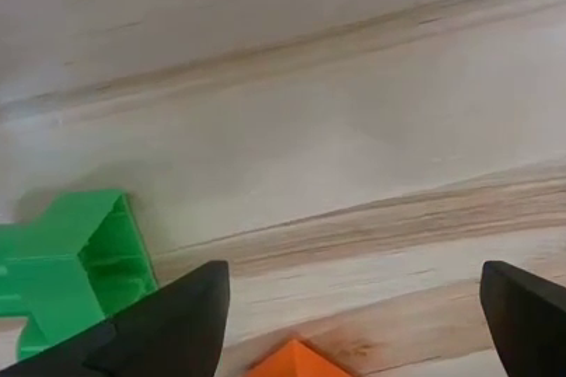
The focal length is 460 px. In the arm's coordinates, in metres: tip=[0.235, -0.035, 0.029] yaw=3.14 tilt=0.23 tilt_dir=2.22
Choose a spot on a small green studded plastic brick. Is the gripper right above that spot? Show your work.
Small green studded plastic brick: at (58, 271)
Spot straight below the gripper: (330, 195)
Offset right in the picture ≈ -0.072 m
Offset up in the picture ≈ 0.003 m
Picture right, in the arm's axes = (cos(yaw), sin(yaw)) = (cos(3.14), sin(3.14)) = (-1.000, 0.002)
Picture up, in the arm's axes = (-sin(yaw), cos(yaw)) = (-0.002, -1.000)
Move = offset right · picture right + offset up · picture up = -0.072 · (-1.000, 0.002) + 0.003 · (-0.002, -1.000) = (0.072, -0.003) m
New position = tip + move = (0.235, -0.035) + (0.072, -0.003) = (0.307, -0.038) m
Length of the move = √(0.072² + (-0.003)²) = 0.072 m
Lined up (within 0.02 m)? 0.072 ≥ 0.02, so no
